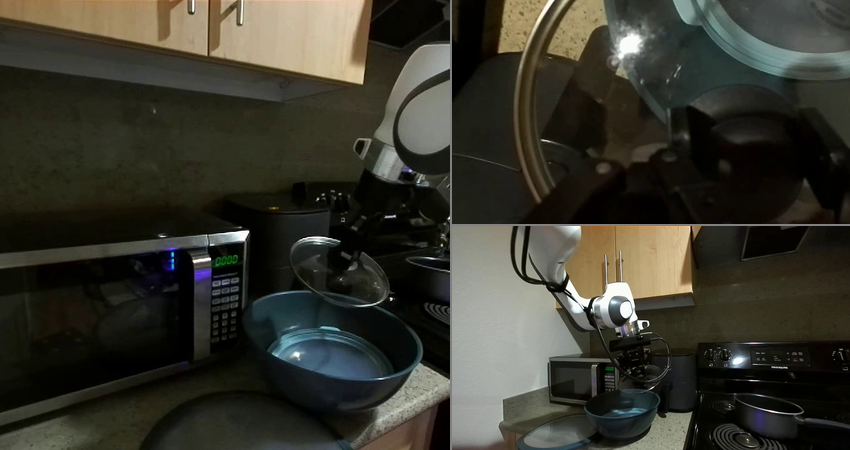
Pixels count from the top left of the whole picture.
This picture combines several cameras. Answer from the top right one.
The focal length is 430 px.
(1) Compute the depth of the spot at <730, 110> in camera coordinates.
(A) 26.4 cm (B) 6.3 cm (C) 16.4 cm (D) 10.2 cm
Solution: C
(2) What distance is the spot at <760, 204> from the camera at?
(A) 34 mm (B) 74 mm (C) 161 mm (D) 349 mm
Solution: C
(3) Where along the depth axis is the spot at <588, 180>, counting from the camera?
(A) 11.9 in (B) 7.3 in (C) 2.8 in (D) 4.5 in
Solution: D
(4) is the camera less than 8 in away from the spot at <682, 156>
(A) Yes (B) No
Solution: A
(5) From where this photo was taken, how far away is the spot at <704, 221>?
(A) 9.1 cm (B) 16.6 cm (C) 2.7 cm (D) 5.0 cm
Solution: A
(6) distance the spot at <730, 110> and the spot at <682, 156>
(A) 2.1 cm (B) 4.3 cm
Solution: B
